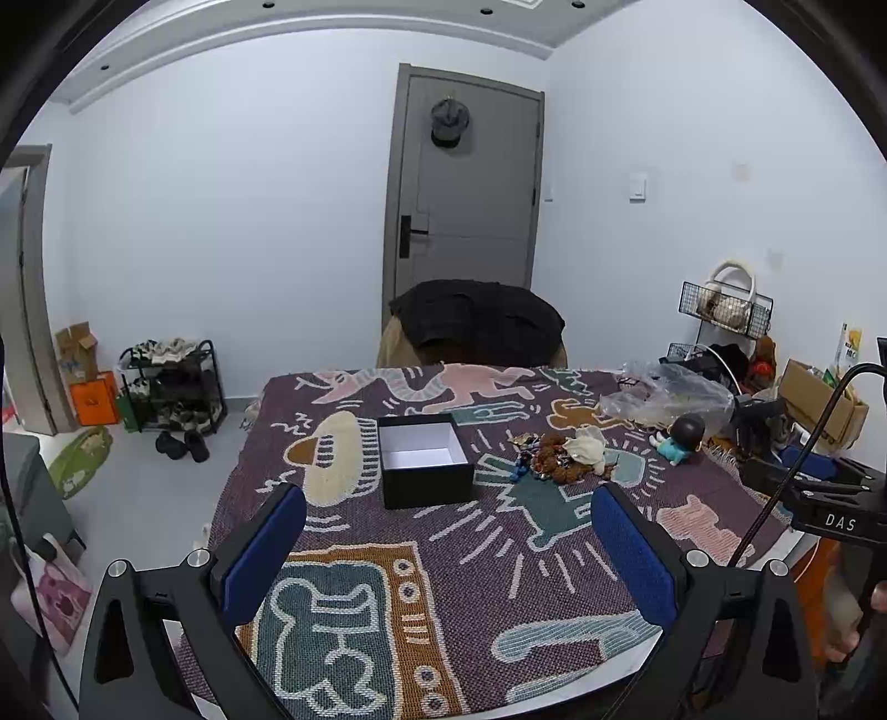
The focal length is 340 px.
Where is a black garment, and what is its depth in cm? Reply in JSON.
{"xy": [503, 326], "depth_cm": 91.2}
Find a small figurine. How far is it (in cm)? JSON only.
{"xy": [685, 433], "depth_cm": 44.2}
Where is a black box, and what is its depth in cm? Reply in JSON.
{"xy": [426, 468], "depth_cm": 36.1}
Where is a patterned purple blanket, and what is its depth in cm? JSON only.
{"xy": [491, 601], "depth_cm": 27.0}
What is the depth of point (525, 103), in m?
1.472
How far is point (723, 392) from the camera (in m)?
0.473
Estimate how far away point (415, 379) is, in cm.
68.5
